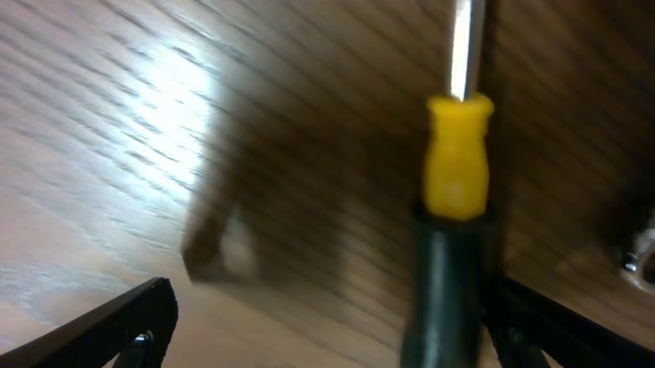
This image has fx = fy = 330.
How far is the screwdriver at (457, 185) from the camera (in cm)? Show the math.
Actual span ≈ 1.3 cm
Opposite edges: (423, 182), (487, 188)
Span in pixels = √((487 - 423)² + (188 - 182)²) = 64 px
Distance = focal length × actual span / span in pixels = 330 × 1.3 / 64 = 6.7 cm
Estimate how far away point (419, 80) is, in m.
0.070
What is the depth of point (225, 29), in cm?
6.9
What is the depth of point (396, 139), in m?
0.077
